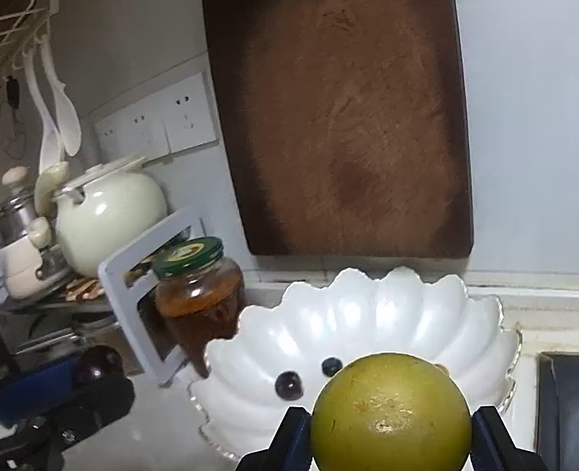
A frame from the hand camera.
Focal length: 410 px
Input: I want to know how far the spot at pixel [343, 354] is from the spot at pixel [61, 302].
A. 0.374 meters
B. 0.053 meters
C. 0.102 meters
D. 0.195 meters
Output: A.
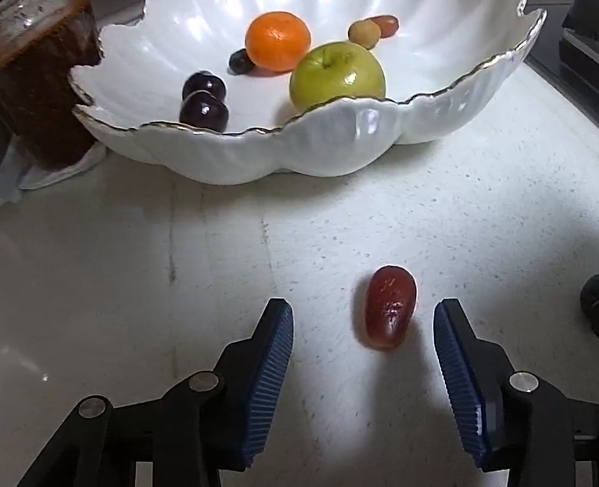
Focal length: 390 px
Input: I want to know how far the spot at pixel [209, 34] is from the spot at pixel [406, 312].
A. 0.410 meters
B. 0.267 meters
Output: B.
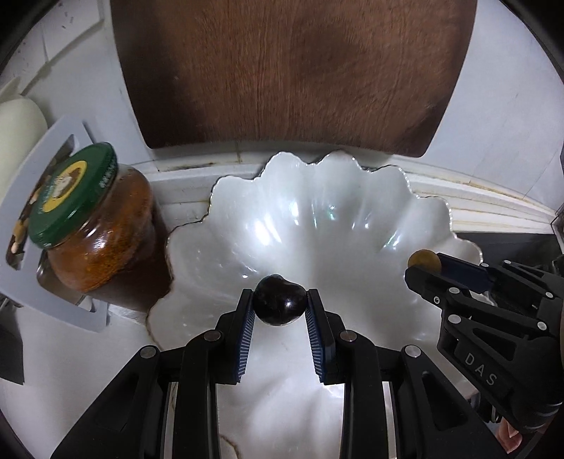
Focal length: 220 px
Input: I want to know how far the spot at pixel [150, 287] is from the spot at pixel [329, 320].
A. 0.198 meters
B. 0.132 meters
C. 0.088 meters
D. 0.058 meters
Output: B.
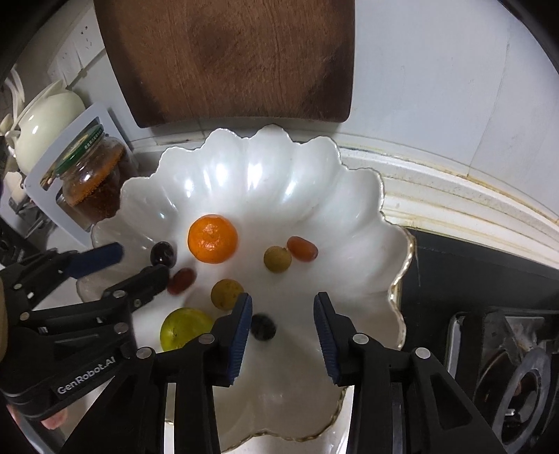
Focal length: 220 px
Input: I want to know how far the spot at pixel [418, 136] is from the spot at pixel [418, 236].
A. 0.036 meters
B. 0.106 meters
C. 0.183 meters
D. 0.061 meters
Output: B.
